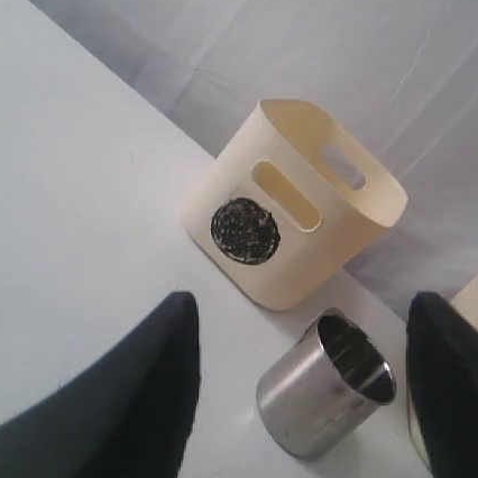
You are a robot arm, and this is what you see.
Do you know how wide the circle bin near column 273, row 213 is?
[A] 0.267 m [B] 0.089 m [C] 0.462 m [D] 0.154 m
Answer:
[D] 0.154 m
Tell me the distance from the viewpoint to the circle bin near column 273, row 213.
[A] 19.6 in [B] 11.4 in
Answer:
[A] 19.6 in
